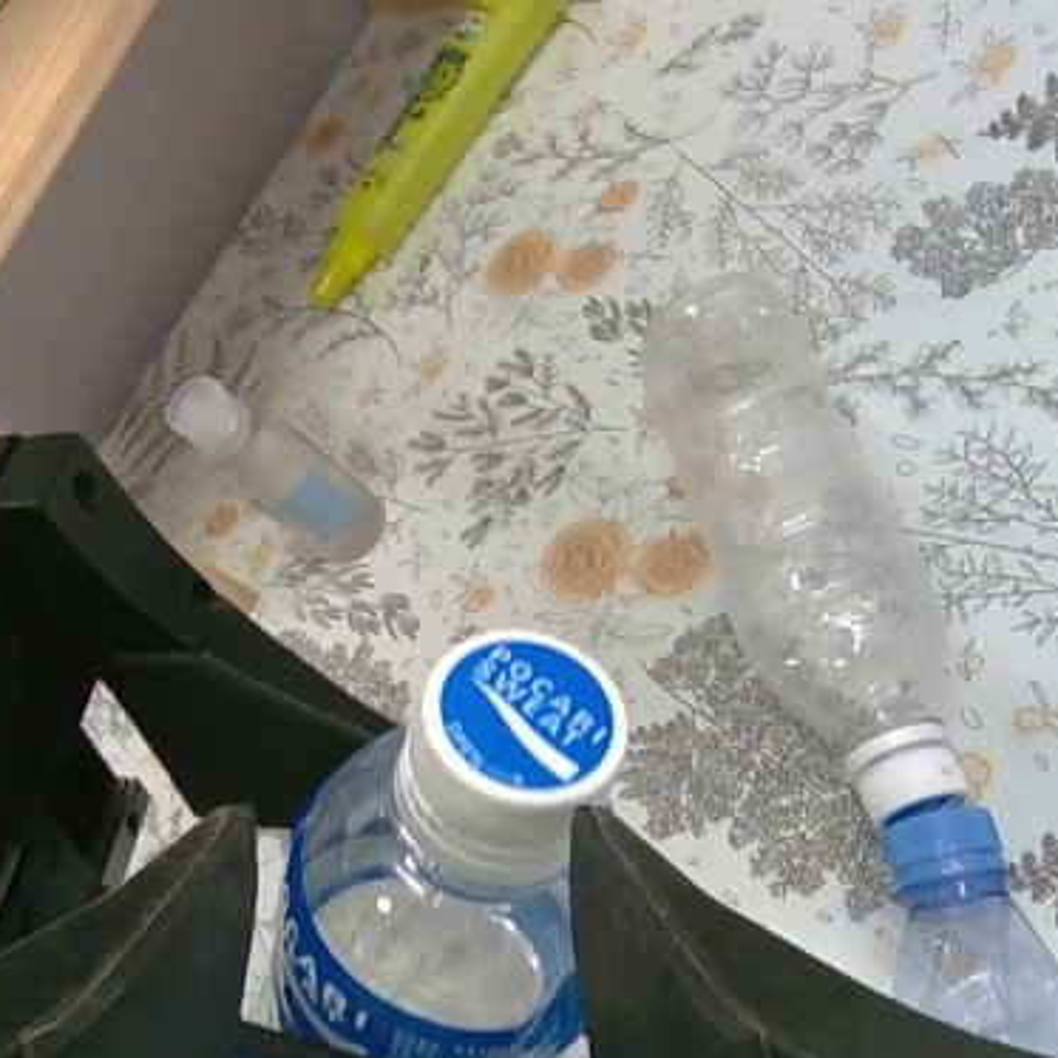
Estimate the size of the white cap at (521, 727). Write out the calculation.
True size ~ 3.6 cm
Edge pixels: (463, 874), (556, 642)
Size in the image = sqrt((556 - 463)**2 + (874 - 642)**2) = 250 px
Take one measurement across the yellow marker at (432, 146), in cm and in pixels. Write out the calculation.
True size ~ 4.0 cm
Edge pixels: (394, 120), (455, 162)
Size in the image = sqrt((455 - 394)**2 + (162 - 120)**2) = 74 px
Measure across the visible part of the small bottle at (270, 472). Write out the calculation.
True size ~ 3.6 cm
Edge pixels: (249, 494), (304, 437)
Size in the image = sqrt((304 - 249)**2 + (494 - 437)**2) = 79 px
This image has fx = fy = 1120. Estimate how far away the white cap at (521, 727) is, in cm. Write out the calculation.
Depth = focal length * true size / size in the image = 1120 * 3.6 / 250 = 16.1 cm
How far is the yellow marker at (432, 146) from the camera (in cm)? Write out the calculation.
Depth = focal length * true size / size in the image = 1120 * 4.0 / 74 = 60.5 cm
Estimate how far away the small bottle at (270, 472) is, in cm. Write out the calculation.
Depth = focal length * true size / size in the image = 1120 * 3.6 / 79 = 51.0 cm
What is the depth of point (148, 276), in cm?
70.5
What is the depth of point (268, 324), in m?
0.660
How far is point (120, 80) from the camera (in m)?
0.646
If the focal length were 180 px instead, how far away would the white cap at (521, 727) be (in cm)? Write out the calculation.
Depth = focal length * true size / size in the image = 180 * 3.6 / 250 = 2.6 cm
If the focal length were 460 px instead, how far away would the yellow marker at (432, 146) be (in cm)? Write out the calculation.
Depth = focal length * true size / size in the image = 460 * 4.0 / 74 = 24.9 cm
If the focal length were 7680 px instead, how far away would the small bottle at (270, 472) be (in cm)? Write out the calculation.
Depth = focal length * true size / size in the image = 7680 * 3.6 / 79 = 350.0 cm
